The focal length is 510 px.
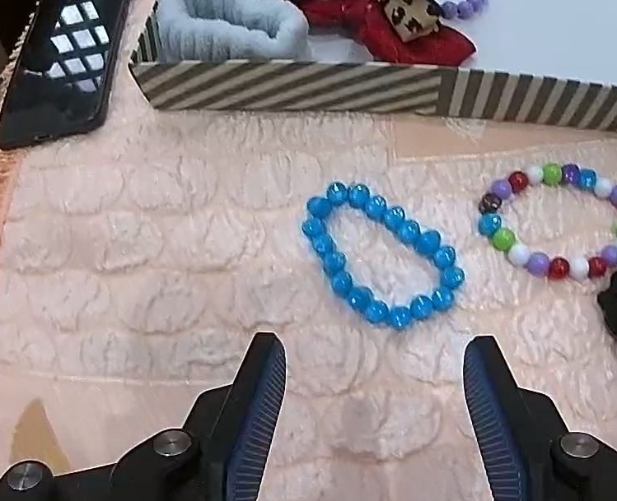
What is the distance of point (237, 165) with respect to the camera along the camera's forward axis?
0.233 m

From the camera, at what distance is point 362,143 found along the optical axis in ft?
0.755

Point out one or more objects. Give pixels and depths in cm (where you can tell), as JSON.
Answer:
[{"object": "grey fuzzy band", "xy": [231, 21]}, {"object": "striped tray", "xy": [428, 95], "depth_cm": 21.5}, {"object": "dark phone", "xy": [70, 50], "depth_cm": 27.1}, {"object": "multicolour bead bracelet", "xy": [560, 223]}, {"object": "blue bead bracelet", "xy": [383, 252]}]

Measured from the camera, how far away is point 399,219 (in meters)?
0.206

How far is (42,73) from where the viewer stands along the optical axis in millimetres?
267

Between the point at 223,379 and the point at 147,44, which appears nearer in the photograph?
the point at 223,379

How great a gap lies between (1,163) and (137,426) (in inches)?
6.73

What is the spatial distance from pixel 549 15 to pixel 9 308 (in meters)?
0.333

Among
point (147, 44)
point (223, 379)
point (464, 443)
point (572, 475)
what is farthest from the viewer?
point (147, 44)

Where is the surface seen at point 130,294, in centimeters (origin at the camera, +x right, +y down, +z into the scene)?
(-7.9, 2.0, 21.5)

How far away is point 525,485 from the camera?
7.1cm

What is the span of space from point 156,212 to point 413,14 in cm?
15.3

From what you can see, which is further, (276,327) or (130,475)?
(276,327)

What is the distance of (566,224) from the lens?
0.666 feet

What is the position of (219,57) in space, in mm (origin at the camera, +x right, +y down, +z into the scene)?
(-41, -85, 213)

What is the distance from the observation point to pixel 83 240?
0.226 meters

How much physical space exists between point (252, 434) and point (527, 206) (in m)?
0.165

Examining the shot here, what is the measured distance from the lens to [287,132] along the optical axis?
0.774 ft
